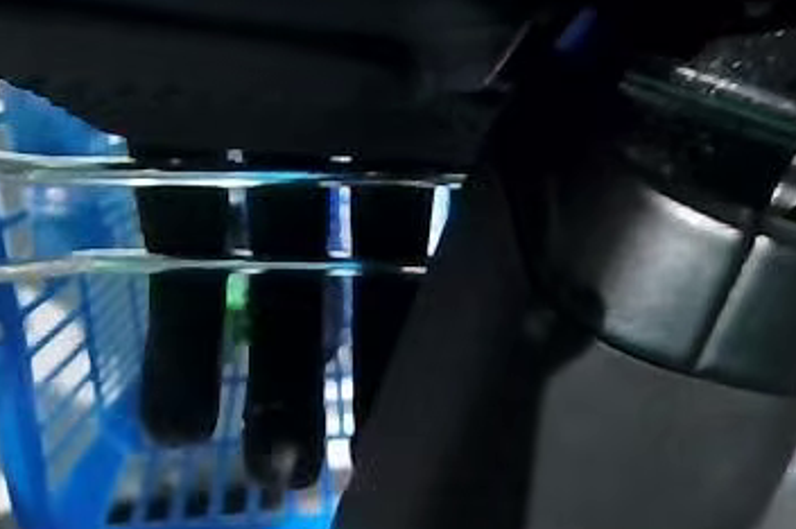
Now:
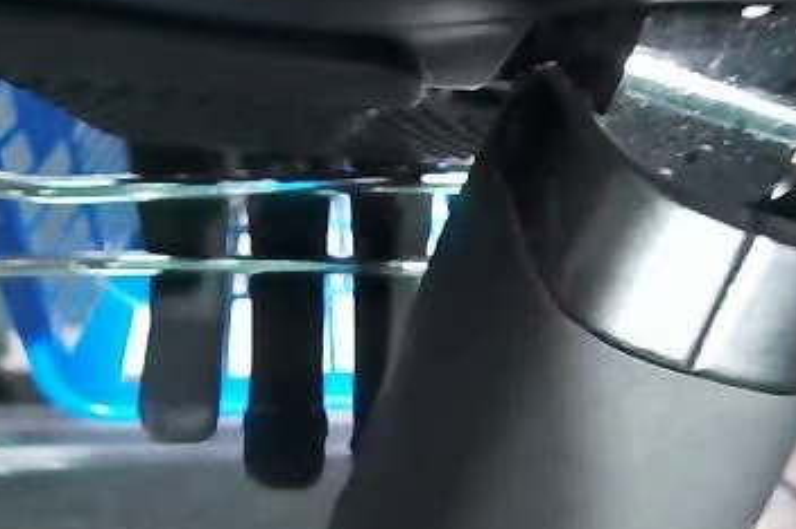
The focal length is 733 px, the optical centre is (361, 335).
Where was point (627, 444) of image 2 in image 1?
moved
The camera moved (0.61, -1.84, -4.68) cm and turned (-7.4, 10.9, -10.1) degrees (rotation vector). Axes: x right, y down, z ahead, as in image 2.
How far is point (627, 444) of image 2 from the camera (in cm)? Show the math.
In image 1: it moved, so can't triangulate
Depth by eye: about 6.3 cm
